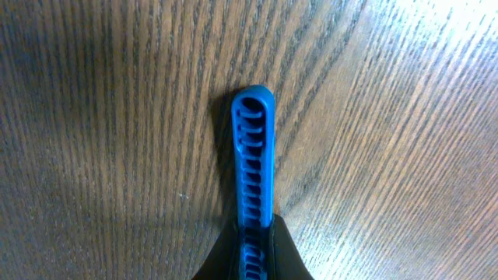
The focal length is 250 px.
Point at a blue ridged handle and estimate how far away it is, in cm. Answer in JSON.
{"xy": [253, 104], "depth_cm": 7.2}
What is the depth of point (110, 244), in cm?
9.8
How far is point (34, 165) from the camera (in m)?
0.082
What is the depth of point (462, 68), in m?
0.073
